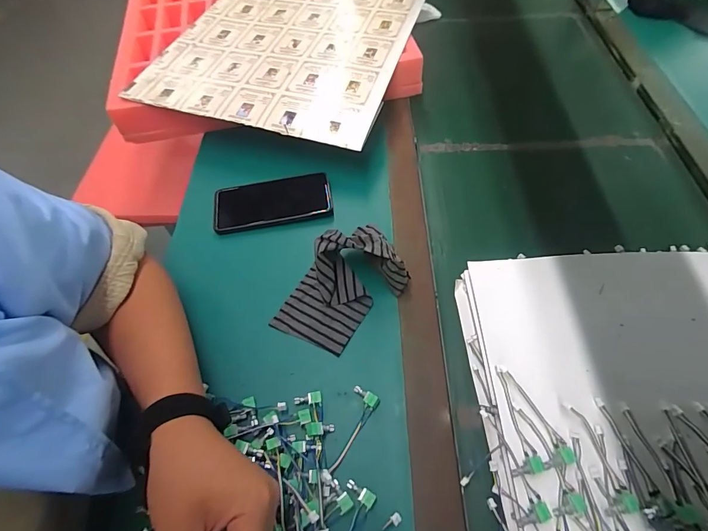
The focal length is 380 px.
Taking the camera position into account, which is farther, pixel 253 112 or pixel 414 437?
pixel 253 112

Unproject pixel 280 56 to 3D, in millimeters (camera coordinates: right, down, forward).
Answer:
(-122, -350, 653)

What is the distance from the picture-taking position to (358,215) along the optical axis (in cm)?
53.8

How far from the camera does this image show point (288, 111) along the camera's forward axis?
576 millimetres

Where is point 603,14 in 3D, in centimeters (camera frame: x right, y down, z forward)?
(54.0, -54.2, 83.5)

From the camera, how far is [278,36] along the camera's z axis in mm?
685

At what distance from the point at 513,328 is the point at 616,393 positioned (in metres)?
0.105

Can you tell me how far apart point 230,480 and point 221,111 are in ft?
1.639

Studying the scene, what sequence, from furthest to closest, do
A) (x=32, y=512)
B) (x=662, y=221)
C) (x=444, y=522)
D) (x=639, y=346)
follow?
(x=662, y=221), (x=639, y=346), (x=444, y=522), (x=32, y=512)

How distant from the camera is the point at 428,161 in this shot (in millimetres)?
622

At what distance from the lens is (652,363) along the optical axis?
37.2 centimetres

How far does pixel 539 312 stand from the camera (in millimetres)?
407

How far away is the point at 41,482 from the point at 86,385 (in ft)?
0.261

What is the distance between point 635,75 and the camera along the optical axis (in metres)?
0.715

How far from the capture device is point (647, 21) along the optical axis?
0.839m

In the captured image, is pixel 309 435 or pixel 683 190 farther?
pixel 683 190

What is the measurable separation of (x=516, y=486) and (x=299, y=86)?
59.2cm

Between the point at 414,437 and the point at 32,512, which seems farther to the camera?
the point at 414,437

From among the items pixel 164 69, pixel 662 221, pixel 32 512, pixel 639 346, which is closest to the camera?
pixel 32 512

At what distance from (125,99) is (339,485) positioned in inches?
24.72

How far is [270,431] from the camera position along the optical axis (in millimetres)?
383

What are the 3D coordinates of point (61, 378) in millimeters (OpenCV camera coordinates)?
(-213, 83, 282)

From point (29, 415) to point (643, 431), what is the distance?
47.6 centimetres
